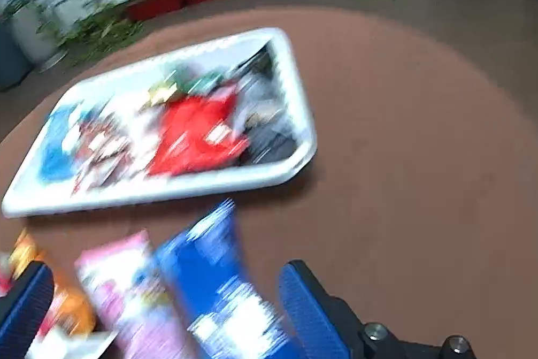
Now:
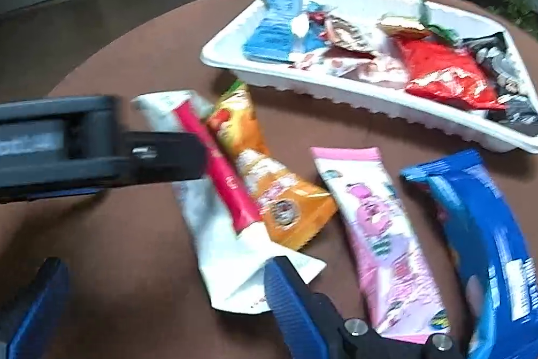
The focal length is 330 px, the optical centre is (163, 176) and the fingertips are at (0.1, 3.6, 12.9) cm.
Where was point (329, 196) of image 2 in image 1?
[86, 299]
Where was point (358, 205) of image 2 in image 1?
[102, 303]
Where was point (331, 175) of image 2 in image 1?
[90, 279]
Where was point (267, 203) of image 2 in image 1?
[54, 317]
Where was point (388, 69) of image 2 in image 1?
[145, 153]
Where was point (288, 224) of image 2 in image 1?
[72, 328]
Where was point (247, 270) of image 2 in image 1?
out of view
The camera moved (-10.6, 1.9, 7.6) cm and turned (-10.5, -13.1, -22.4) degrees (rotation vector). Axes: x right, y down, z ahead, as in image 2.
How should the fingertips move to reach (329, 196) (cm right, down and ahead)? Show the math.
In image 1: (86, 299)
Lens distortion: too large to triangulate
Estimated depth ~ 14.1 cm
Right of the camera ~ 7.8 cm
Down from the camera ~ 0.9 cm
From the fingertips = (right, down, depth) - fingertips = (7.8, 0.9, 14.1) - (0.1, 3.6, 12.9) = (7.7, -2.7, 1.2) cm
Between the fingers? no
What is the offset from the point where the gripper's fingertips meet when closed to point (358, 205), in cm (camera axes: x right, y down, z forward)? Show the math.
In image 1: (102, 303)
Lens distortion: too large to triangulate
Estimated depth ~ 13.4 cm
Right of the camera ~ 9.1 cm
Down from the camera ~ 1.4 cm
From the fingertips = (right, down, depth) - fingertips = (9.1, 1.4, 13.4) - (0.1, 3.6, 12.9) = (9.0, -2.2, 0.5) cm
Between the fingers? no
